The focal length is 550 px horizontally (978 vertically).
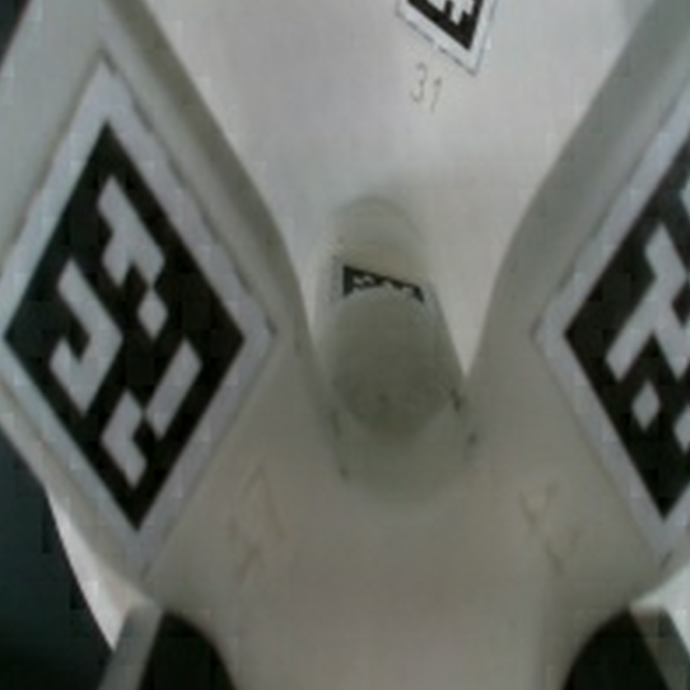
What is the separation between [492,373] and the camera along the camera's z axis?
6.1 cm

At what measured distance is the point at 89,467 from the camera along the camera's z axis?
63 mm

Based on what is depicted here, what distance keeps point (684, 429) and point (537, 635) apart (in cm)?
2.2

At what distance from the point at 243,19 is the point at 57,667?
0.487 feet

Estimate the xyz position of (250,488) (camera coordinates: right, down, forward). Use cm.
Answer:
(-1.1, 0.9, 6.4)

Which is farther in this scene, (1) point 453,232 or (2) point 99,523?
(1) point 453,232

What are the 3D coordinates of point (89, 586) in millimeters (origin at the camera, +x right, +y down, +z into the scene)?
(-81, 43, 177)

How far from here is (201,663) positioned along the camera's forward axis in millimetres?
69

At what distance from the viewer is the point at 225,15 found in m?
0.162

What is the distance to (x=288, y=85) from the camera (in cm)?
16.6

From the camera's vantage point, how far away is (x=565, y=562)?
66mm

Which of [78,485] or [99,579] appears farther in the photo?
[99,579]

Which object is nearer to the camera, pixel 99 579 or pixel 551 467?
pixel 551 467

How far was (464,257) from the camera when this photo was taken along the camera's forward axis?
174mm

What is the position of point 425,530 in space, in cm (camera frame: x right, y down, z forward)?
(1.0, 1.2, 6.5)

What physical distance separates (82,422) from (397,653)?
0.130 ft

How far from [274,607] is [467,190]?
12.1cm

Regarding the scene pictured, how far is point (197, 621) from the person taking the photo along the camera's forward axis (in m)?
0.069

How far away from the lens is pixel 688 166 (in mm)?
55

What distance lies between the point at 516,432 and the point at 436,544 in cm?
1.2

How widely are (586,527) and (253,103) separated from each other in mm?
128
